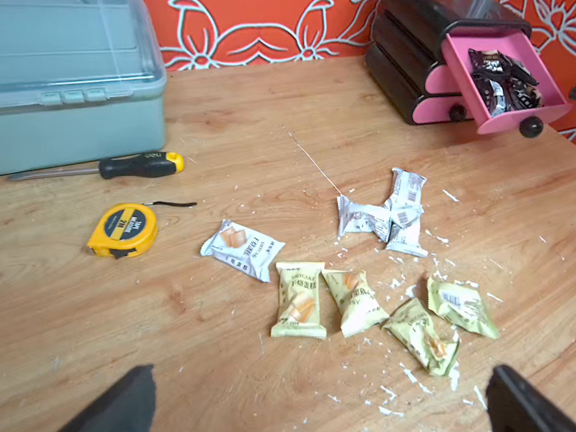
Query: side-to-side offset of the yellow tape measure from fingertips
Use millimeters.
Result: Left: 205 millimetres
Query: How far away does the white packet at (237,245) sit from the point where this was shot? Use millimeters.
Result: 373 millimetres
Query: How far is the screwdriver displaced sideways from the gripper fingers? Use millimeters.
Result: Left: 214 millimetres
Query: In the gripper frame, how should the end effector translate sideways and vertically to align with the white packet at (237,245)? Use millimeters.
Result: Left: 87 millimetres and down: 131 millimetres
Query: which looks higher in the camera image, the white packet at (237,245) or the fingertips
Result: The white packet at (237,245)
